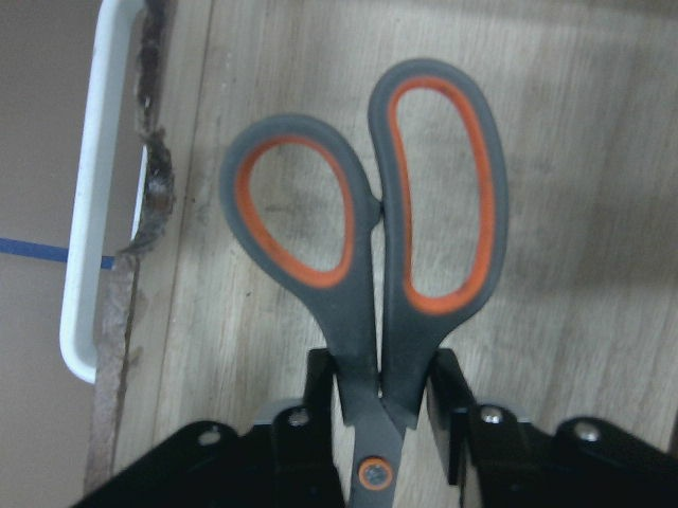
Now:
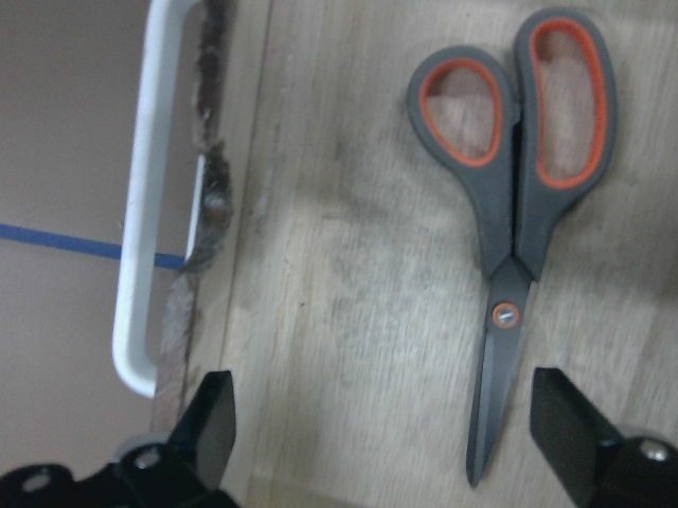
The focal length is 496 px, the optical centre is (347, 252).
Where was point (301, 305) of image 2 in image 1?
[247, 295]
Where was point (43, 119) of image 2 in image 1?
[3, 127]
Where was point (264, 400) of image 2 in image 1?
[212, 389]
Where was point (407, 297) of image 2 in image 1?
hidden
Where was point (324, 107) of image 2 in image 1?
[267, 105]
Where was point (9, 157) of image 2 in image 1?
out of view
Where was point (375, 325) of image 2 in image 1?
hidden
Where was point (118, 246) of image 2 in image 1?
hidden
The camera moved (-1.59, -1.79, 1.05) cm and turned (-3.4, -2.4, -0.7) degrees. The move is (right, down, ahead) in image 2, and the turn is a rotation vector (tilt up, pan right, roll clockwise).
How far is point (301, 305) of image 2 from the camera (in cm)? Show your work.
Same point in image 1: (247, 295)
Lens distortion: small
Corrected for the turn = (247, 295) rotated by (3.4, 2.4, 0.7) degrees = (268, 264)
Shift in y = 264 - 305 = -41 px
Pixels from centre = 264 - 252 = 12 px
Depth = (focal length * move down - pixels from centre * move ahead) / shift = (496 * (-1.79) - 12 * 1.05) / (-41) = (-887.84 - 12.6) / (-41) = -900.44 / (-41) = 22.0 cm
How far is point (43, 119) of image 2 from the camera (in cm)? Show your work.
Same point in image 1: (3, 127)
Lens distortion: small
Corrected for the turn = (3, 127) rotated by (3.4, 2.4, 0.7) degrees = (29, 95)
Shift in y = 95 - 119 = -24 px
Pixels from centre = 95 - 252 = -157 px
Depth = (focal length * move down - pixels from centre * move ahead) / shift = (496 * (-1.79) - (-157) * 1.05) / (-24) = (-887.84 - (-164.85)) / (-24) = -722.99 / (-24) = 30.1 cm
